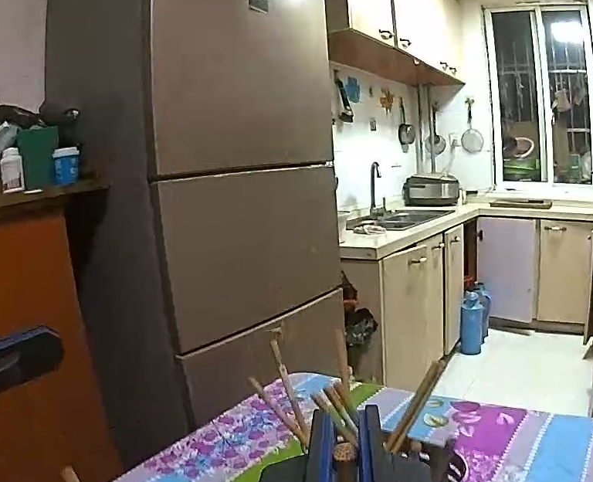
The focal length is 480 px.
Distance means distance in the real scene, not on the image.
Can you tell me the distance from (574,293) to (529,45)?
1.776 metres

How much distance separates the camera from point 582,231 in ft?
7.940

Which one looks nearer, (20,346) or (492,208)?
(20,346)

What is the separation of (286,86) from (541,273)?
221.0cm

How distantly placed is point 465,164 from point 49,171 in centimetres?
290.0

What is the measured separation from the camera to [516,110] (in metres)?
3.064

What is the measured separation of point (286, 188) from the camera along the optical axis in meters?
1.119

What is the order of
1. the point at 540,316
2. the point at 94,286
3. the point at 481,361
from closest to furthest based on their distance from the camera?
1. the point at 94,286
2. the point at 481,361
3. the point at 540,316

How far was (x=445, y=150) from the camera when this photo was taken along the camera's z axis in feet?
10.699

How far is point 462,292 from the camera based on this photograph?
2553 millimetres

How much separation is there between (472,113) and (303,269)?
249.5 centimetres

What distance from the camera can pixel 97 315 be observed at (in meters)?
1.125

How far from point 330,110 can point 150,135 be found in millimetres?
548

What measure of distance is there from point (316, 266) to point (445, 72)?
204.0 centimetres

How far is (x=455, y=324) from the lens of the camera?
8.060ft

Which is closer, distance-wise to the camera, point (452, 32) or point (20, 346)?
point (20, 346)

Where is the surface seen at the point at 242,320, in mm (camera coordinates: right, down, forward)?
(-118, 171, 1027)

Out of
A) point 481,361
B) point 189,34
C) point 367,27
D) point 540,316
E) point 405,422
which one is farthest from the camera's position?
point 540,316

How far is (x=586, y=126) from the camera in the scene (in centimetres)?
280.7

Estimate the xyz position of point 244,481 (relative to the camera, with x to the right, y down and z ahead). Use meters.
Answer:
(-0.072, 0.302, 0.549)

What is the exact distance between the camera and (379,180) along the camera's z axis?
8.818 feet

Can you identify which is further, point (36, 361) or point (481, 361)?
point (481, 361)

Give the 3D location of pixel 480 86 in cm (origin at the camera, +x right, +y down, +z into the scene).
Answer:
(126.9, -112.2, 307.5)
